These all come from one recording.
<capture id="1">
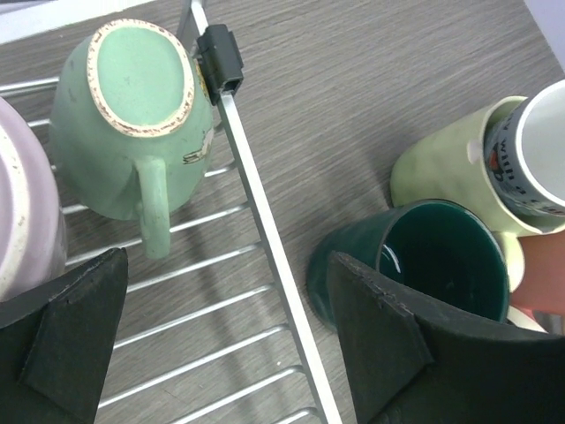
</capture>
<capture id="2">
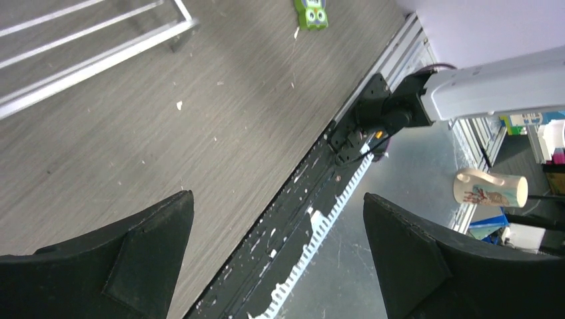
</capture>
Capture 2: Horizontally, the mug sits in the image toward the right.
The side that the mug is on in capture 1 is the left.
